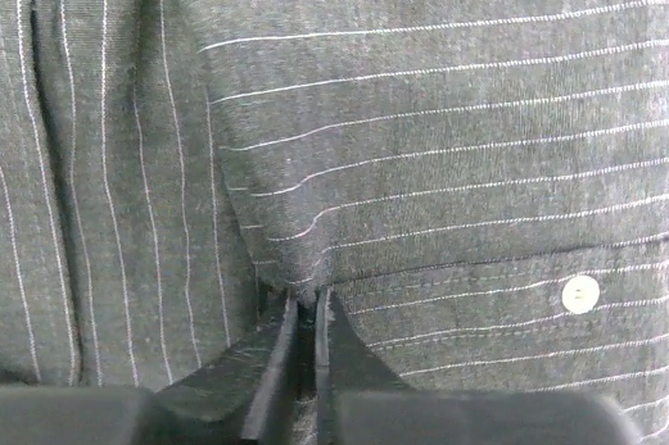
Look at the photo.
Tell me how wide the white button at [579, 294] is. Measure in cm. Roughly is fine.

Approximately 1 cm.

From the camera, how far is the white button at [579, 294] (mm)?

Approximately 157 mm.

